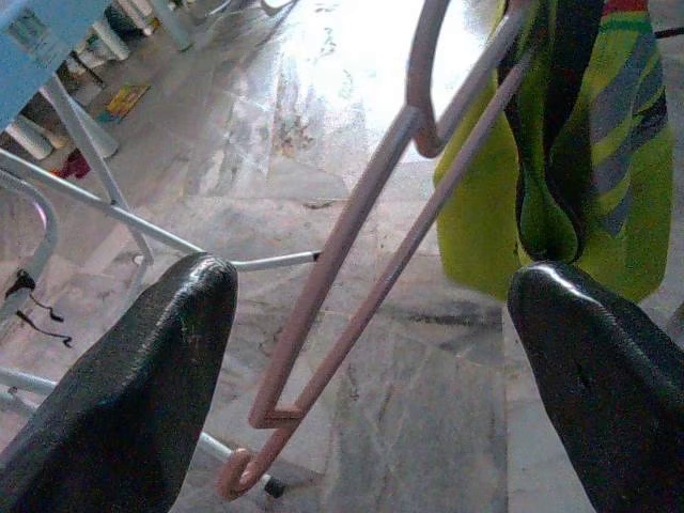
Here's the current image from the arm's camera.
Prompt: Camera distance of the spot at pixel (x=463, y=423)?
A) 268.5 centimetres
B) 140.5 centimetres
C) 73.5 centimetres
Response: C

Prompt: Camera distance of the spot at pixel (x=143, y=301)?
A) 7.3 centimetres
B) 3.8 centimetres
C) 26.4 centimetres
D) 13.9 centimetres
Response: A

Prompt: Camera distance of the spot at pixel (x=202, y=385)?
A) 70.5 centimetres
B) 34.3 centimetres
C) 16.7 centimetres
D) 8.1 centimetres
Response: D

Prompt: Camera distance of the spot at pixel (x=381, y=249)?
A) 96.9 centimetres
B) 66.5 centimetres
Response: A

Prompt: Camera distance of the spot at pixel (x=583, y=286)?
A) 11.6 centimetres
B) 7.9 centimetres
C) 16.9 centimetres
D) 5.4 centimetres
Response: B

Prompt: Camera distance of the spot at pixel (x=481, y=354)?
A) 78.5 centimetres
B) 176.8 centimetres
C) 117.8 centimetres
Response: A

